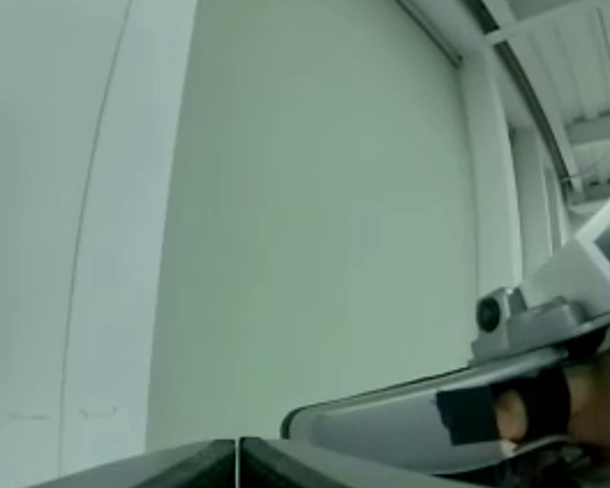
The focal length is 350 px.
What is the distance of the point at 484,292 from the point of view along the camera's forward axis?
1622mm

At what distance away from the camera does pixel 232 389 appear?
1.889ft

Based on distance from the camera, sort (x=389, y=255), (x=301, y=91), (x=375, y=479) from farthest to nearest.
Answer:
(x=389, y=255), (x=301, y=91), (x=375, y=479)

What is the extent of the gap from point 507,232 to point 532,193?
4.338ft

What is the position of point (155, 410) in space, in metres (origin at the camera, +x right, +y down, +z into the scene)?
(-0.228, 0.261, 0.471)

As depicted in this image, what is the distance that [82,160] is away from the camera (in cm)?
32.2

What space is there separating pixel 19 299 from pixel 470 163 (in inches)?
78.05

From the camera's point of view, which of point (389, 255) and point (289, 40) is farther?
point (389, 255)

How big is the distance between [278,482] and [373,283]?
0.890 metres

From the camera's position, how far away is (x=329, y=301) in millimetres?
802

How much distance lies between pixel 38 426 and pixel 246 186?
1.760ft

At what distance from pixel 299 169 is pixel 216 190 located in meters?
0.239

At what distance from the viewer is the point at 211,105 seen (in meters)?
0.648

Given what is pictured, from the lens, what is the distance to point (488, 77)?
1.863 metres

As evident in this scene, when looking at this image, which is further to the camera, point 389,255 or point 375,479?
point 389,255

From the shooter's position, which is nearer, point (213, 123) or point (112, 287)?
point (112, 287)

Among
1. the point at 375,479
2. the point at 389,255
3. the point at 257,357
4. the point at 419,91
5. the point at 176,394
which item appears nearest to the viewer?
the point at 375,479

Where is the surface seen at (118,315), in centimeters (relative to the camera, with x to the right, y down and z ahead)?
(-19.4, 7.4, 32.6)

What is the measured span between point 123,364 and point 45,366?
0.082 meters

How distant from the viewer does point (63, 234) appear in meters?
0.298

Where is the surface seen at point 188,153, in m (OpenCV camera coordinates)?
(-0.203, -0.165, 0.593)

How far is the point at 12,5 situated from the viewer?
0.906 feet

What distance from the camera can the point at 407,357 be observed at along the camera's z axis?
104.9 cm
